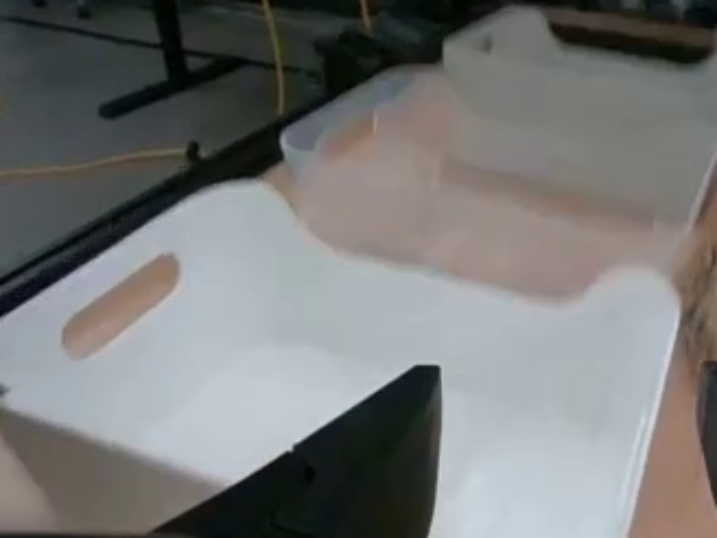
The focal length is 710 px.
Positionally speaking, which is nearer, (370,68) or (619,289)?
(619,289)

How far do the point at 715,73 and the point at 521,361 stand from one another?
0.331 meters

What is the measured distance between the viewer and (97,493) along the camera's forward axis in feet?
0.715

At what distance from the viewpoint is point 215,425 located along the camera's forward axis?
30.5cm

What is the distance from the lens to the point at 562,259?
395 millimetres

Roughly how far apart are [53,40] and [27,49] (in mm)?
175

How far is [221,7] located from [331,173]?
379.4 centimetres

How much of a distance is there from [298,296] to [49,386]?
11.3 cm

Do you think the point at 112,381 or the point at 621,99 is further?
the point at 621,99

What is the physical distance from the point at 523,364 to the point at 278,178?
0.259 metres

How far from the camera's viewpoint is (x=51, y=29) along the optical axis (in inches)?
152.56

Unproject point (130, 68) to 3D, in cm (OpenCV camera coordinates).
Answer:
(-98.5, -88.6, 335.5)

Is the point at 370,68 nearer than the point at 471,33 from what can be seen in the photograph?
No

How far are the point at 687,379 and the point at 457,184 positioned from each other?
219 millimetres

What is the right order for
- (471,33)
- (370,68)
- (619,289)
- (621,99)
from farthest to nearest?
1. (370,68)
2. (471,33)
3. (621,99)
4. (619,289)

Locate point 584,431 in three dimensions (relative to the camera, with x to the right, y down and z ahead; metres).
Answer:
(0.094, 0.068, 0.283)

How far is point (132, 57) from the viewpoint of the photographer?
136.80 inches

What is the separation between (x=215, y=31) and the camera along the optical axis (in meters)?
3.766

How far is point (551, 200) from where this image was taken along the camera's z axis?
0.456 meters

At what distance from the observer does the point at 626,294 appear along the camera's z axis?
245 millimetres

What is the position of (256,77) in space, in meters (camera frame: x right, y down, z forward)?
(-0.426, -0.839, 3.234)

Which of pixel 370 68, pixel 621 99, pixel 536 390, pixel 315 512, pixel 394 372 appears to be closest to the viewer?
pixel 315 512

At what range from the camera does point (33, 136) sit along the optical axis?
8.982ft
